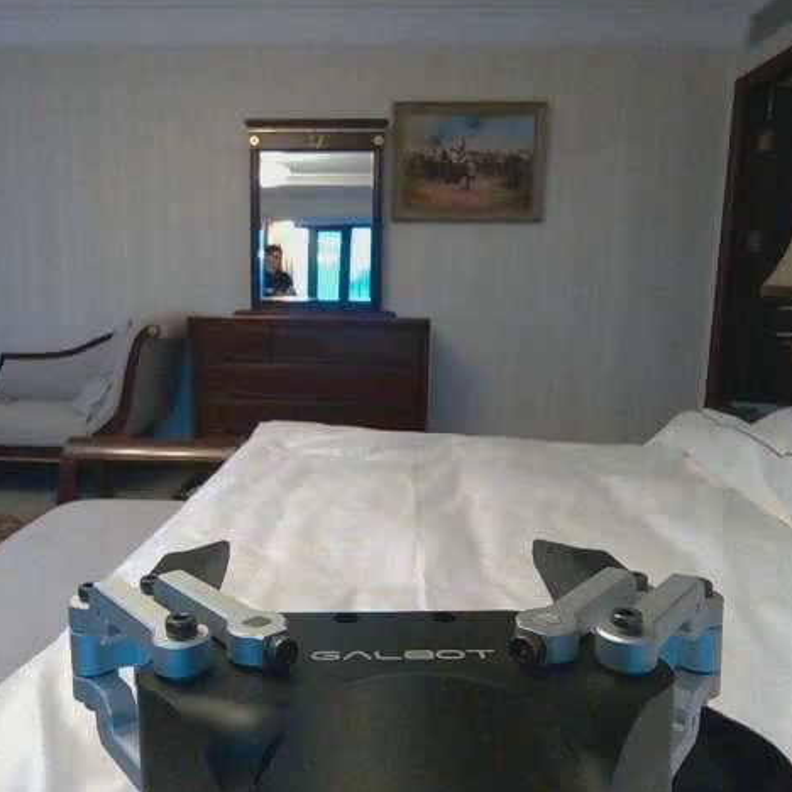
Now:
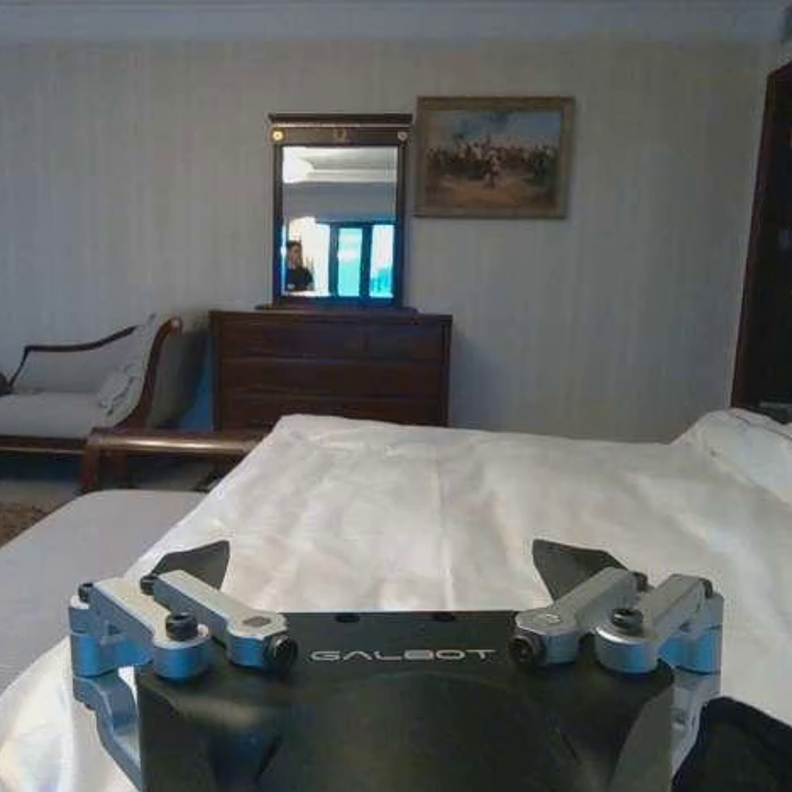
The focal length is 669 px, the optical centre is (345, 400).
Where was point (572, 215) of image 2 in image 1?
[548, 219]
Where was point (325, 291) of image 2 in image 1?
[305, 296]
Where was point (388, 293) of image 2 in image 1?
[367, 297]
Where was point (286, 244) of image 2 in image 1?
[265, 248]
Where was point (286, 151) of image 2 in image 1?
[263, 156]
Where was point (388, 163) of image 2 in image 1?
[365, 167]
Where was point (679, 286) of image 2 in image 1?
[653, 288]
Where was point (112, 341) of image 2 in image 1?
[89, 347]
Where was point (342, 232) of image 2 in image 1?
[321, 236]
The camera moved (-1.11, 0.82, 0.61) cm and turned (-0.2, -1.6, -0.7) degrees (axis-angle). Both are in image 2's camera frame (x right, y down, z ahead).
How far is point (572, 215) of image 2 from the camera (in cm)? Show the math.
Same point in image 1: (548, 219)
Lens distortion: small
Corrected for the turn = (548, 219) rotated by (0.2, 1.6, 0.7) degrees = (571, 217)
Parallax in y = 217 - 215 = 2 px, too small to triangulate
Depth ≈ 347.9 cm
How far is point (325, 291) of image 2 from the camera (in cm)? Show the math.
Same point in image 1: (305, 296)
Lens distortion: small
Corrected for the turn = (305, 296) rotated by (0.2, 1.6, 0.7) degrees = (325, 293)
Parallax in y = 293 - 291 = 2 px, too small to triangulate
Depth ≈ 360.7 cm
